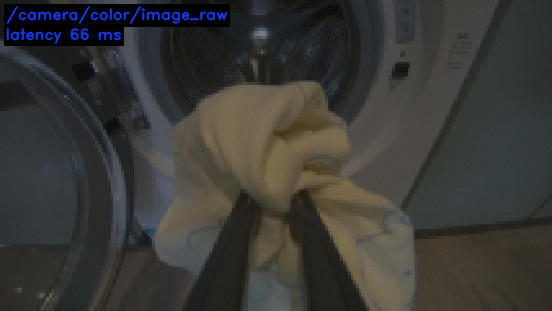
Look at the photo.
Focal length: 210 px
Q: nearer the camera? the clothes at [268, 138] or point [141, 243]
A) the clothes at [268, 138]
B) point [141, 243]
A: A)
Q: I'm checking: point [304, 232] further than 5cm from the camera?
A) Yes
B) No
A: A)
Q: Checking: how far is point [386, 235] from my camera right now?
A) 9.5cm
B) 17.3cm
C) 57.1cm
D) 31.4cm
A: A)
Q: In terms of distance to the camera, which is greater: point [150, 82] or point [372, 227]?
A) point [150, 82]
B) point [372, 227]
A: A)
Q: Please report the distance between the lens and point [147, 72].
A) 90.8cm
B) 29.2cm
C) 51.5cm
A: B)
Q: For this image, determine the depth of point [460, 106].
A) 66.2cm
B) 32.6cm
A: B)
